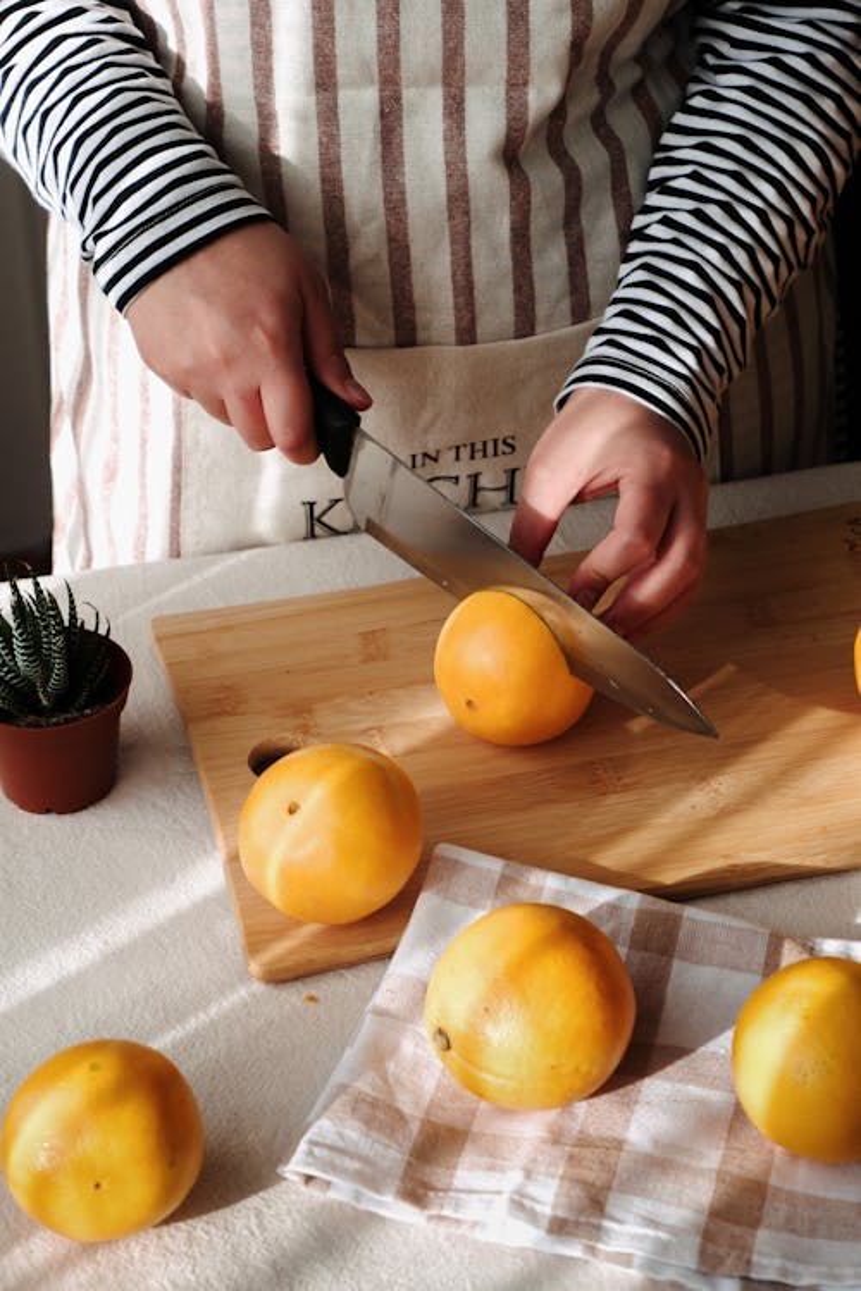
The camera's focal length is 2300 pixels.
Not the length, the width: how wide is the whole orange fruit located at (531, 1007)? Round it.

3 inches

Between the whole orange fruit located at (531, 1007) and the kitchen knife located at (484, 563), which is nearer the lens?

The whole orange fruit

